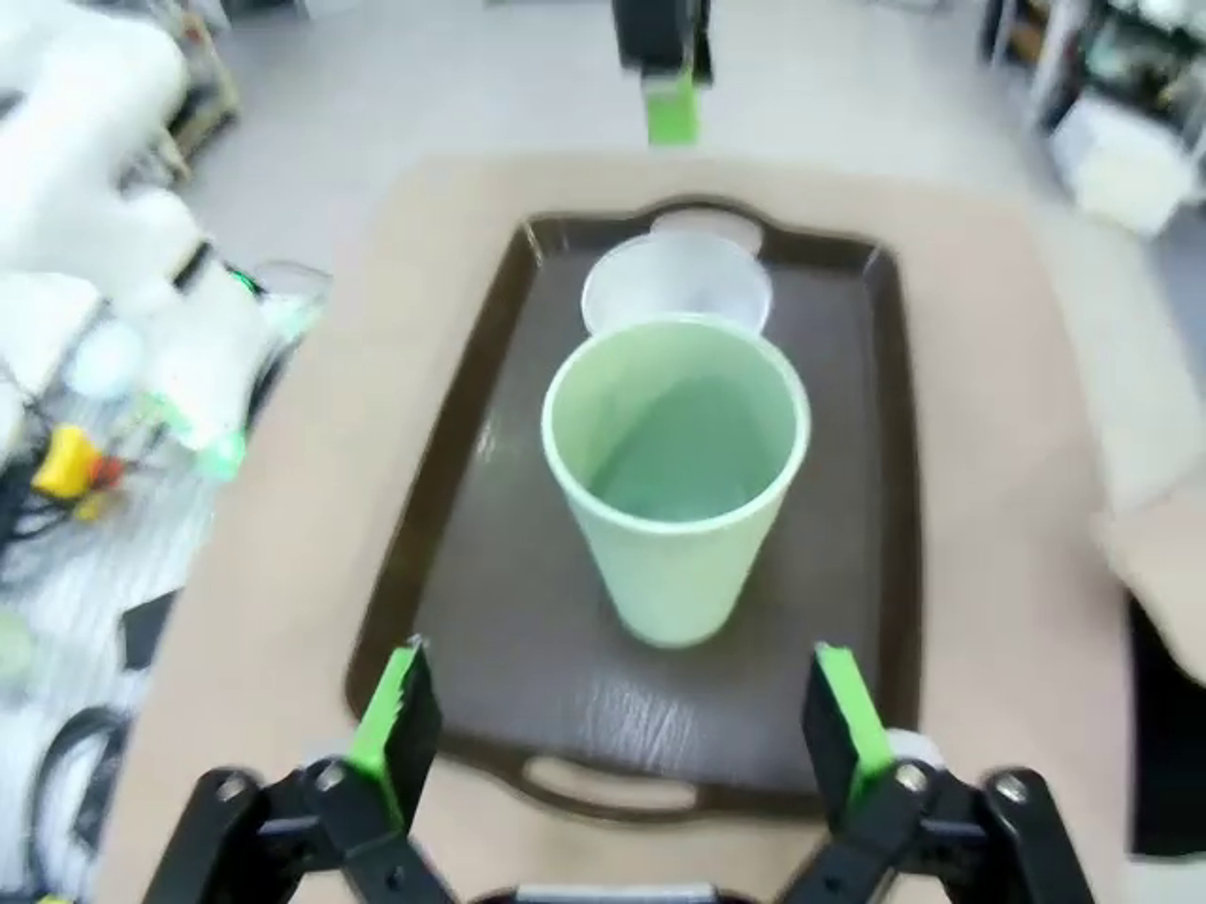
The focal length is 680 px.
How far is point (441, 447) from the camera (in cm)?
40.5
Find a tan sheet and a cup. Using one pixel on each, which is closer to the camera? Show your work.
Tan sheet: at (1024, 603), depth ≈ 33.9 cm
Cup: at (675, 424), depth ≈ 29.2 cm
Depths: 29.2 < 33.9
Answer: cup
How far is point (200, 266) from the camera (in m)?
0.520
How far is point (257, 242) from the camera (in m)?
2.040
